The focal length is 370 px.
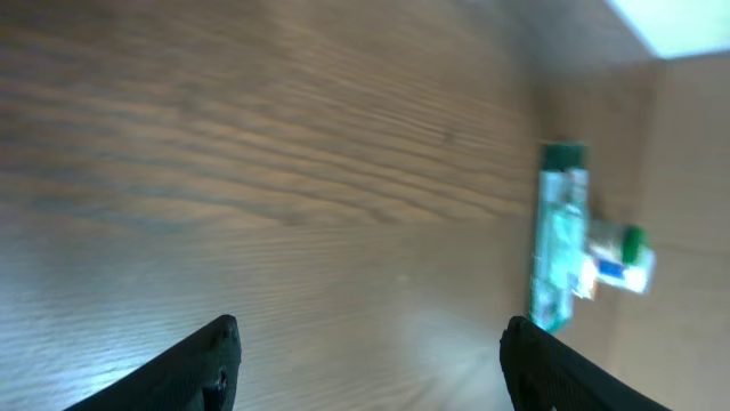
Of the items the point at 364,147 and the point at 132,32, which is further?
the point at 364,147

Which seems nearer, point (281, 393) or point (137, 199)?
point (137, 199)

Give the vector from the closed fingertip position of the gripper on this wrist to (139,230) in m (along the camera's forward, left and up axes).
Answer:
(0.105, 0.123, 0.021)

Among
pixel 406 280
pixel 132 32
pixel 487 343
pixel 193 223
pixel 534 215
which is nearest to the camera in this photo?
pixel 132 32

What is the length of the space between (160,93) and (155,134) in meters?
0.022

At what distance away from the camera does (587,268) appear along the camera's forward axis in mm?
605

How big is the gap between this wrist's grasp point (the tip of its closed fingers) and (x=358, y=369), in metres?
0.257

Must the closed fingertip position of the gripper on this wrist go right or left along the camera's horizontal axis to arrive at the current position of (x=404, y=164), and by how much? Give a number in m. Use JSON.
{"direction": "right", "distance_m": 0.033}

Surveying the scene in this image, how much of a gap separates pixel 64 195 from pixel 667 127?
1064 mm

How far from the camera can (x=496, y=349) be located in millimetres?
497

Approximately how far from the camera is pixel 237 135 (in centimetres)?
22.9

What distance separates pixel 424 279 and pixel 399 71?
0.198m

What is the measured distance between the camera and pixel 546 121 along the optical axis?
0.506 meters

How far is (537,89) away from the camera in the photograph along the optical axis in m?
0.478

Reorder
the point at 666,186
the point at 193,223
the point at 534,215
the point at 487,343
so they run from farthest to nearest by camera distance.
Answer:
1. the point at 666,186
2. the point at 534,215
3. the point at 487,343
4. the point at 193,223

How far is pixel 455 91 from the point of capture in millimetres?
366

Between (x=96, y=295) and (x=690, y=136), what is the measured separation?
106.0 cm

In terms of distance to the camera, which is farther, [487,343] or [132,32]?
[487,343]

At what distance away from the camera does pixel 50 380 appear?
0.601ft

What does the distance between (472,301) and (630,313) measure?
2.318 feet

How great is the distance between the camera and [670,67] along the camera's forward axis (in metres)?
0.823

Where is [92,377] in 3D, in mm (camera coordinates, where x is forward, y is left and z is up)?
(195, 146, -91)

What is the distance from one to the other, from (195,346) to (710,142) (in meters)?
1.045

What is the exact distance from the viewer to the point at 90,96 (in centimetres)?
17.9

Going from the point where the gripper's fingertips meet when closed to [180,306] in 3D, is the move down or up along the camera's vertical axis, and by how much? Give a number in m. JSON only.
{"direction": "down", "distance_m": 0.026}

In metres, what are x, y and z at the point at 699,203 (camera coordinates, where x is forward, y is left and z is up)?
(0.792, -0.717, 0.004)

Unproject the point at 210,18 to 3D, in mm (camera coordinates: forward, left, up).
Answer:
(210, 90, 107)
